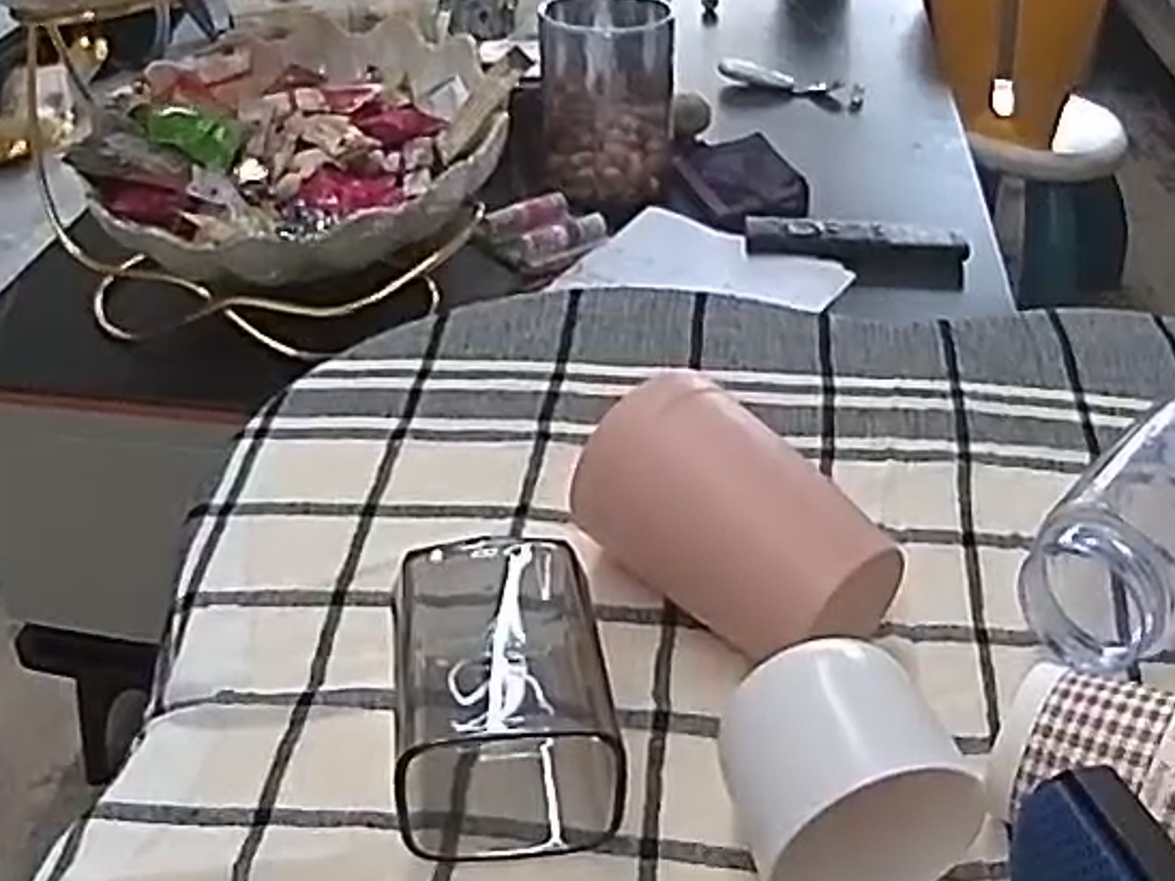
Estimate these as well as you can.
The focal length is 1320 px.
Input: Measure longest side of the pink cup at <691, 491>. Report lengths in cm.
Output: 11.6
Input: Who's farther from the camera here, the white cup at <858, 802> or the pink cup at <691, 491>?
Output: pink cup
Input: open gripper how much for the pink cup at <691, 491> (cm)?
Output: 6.7
